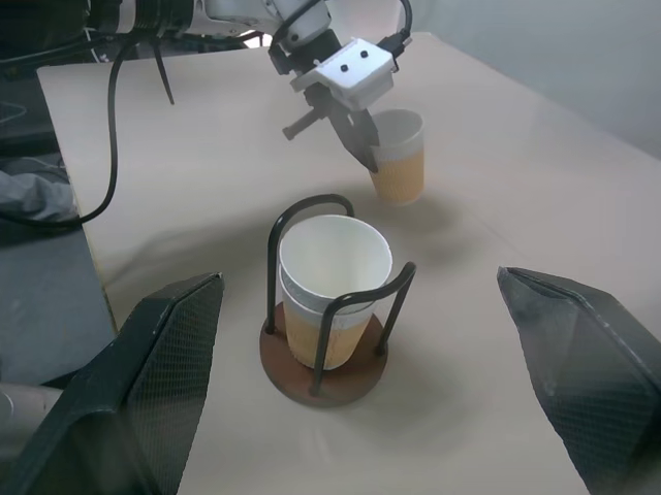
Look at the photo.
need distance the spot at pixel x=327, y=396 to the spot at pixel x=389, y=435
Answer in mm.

51mm.

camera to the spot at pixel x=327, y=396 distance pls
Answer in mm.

296mm.

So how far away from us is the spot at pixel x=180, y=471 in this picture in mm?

74mm.

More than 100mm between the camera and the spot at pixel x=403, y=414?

Yep.

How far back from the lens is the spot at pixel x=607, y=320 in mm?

67mm.

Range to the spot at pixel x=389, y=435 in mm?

287mm.

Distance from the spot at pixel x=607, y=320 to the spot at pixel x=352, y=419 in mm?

252mm.

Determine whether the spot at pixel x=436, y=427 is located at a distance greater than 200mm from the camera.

Yep.

